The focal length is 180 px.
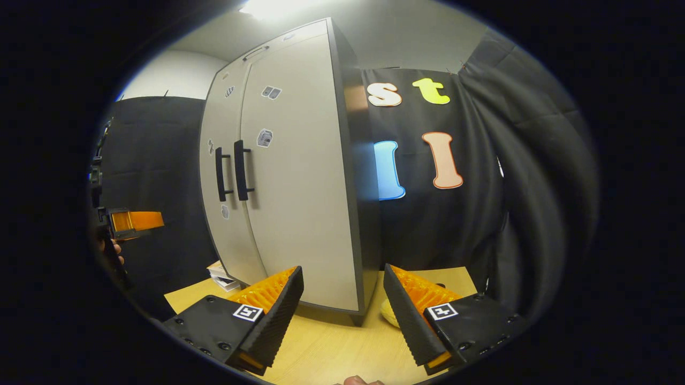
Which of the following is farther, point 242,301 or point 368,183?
point 368,183

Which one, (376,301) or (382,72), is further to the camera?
(382,72)

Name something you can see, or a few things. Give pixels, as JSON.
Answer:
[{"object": "wooden tabletop", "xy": [332, 347]}]

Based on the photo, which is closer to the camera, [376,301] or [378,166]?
[376,301]

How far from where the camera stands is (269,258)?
370mm

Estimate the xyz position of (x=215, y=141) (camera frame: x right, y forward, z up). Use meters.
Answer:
(-0.393, 0.387, 0.191)

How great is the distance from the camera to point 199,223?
2.242 ft

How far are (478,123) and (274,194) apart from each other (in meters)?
1.037

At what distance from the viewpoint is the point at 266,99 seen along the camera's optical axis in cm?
30.0

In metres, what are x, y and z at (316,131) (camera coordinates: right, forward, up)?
(-0.047, 0.276, 0.129)

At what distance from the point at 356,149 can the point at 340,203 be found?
11.6cm

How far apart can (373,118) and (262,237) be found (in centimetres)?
73.7

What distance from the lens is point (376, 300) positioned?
47.6cm

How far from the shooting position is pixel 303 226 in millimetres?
316

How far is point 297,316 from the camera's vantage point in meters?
0.403

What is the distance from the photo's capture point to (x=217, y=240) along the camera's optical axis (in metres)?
0.453

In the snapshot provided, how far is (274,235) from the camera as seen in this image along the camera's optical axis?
347mm

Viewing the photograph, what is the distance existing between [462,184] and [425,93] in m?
0.620
